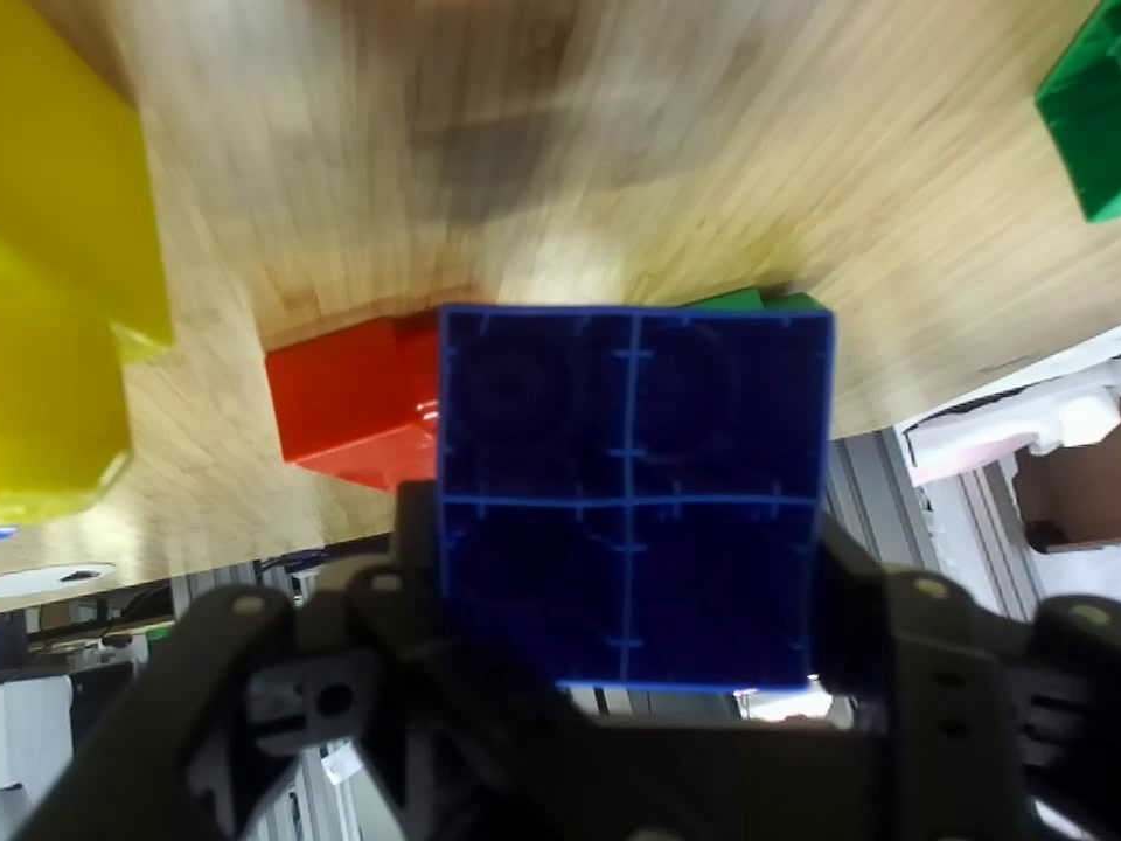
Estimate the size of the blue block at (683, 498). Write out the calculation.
Actual size: about 5.9 cm
Opposite edges: (438, 495), (819, 500)
Apparent size = sqrt((819 - 438)^2 + (500 - 495)^2) = 381 px
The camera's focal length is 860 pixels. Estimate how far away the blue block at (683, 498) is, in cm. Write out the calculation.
Depth = focal length * actual size / apparent size = 860 * 5.9 / 381 = 13.3 cm
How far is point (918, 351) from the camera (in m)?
0.42
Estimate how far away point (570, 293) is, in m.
0.24
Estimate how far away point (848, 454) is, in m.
0.82
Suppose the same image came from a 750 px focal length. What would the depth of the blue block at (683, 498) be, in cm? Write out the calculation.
Depth = focal length * actual size / apparent size = 750 * 5.9 / 381 = 11.6 cm
